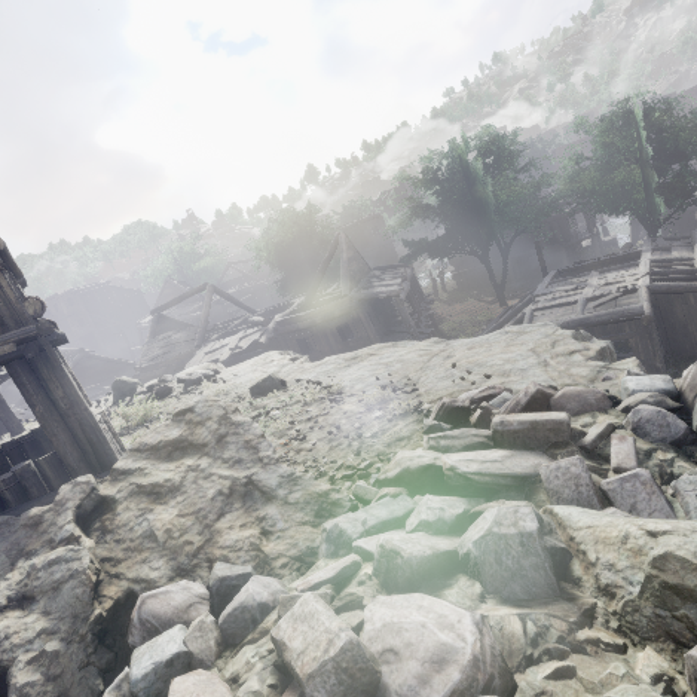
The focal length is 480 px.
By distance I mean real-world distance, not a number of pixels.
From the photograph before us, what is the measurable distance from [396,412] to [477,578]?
389 cm

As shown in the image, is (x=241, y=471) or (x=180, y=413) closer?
(x=241, y=471)

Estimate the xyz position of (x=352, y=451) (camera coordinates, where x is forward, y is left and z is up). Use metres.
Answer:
(6.24, -0.05, -1.35)

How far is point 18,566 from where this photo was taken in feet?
16.1

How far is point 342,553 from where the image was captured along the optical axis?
3.78m

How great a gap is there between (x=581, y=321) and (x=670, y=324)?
391 centimetres

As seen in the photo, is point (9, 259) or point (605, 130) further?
point (605, 130)

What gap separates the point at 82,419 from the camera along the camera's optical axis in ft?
23.9

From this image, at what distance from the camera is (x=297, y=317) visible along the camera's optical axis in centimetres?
2527

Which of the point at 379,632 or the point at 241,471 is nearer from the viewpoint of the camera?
the point at 379,632

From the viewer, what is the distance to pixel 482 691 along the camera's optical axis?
212 cm

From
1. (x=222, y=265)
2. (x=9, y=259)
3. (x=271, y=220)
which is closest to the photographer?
(x=9, y=259)

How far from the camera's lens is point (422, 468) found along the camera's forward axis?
4.42 metres

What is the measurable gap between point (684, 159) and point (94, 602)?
35.0 m

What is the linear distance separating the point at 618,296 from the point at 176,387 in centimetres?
1725

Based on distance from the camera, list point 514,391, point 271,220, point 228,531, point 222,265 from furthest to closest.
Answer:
point 222,265
point 271,220
point 514,391
point 228,531

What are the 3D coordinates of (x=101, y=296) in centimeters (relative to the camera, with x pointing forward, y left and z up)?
(6331, 3310, 695)

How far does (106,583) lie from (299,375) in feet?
24.8

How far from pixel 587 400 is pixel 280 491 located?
10.5ft

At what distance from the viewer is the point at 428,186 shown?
113 feet

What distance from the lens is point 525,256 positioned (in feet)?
142

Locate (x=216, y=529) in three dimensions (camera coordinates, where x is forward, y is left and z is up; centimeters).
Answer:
(435, 122, -167)

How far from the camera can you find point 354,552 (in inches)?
139
